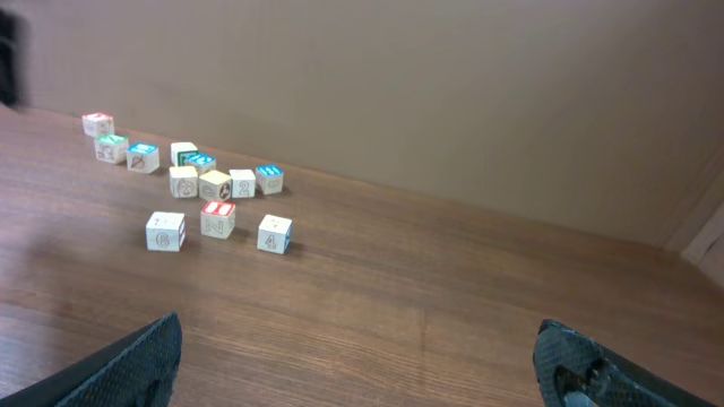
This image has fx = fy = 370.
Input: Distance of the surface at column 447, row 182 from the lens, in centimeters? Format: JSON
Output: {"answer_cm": 62.4}
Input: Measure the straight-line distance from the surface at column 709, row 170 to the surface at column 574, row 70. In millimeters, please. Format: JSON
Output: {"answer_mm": 283}
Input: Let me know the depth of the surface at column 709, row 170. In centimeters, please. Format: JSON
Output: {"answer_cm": 57.5}
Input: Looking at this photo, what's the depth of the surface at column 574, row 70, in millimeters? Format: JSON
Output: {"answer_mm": 530}
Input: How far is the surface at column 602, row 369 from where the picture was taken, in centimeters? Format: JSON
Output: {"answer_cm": 7.0}
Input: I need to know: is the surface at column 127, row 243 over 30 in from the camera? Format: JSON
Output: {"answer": false}
